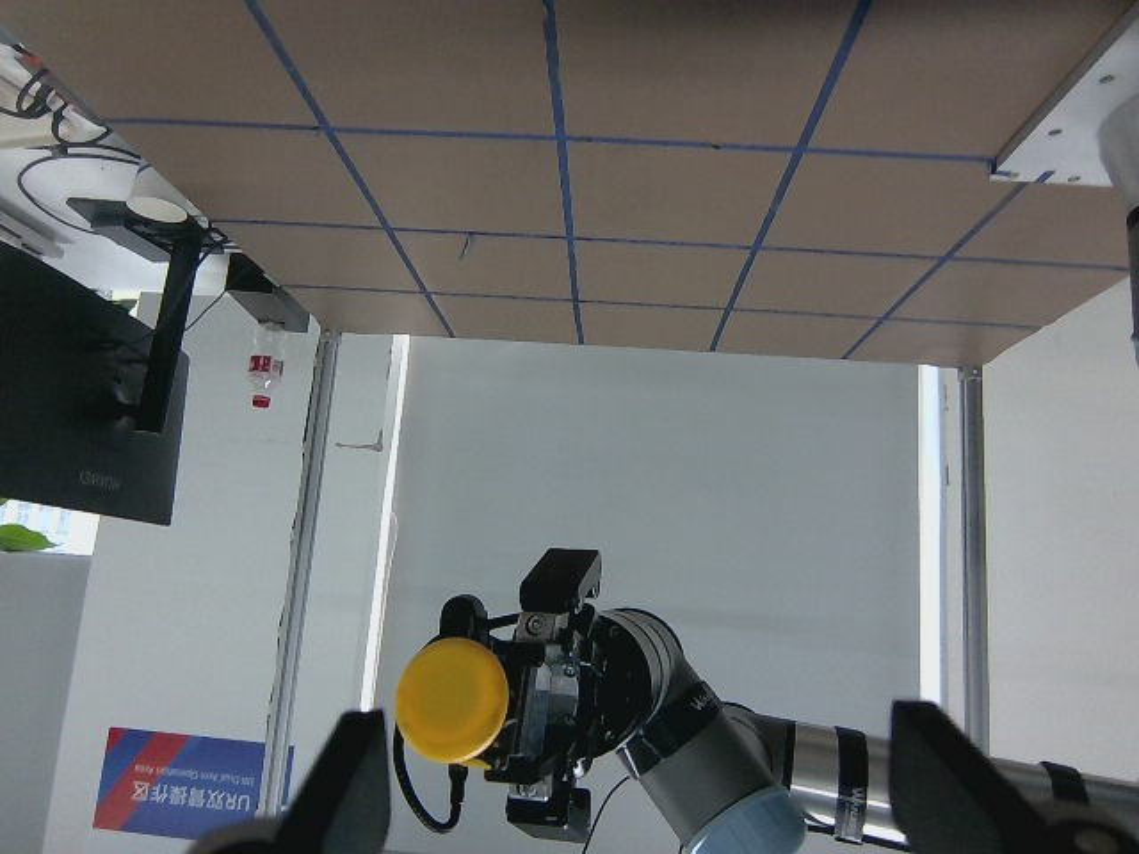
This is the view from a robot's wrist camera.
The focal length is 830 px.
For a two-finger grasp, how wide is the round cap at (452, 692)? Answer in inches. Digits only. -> 2.3
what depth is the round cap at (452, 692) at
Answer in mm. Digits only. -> 413
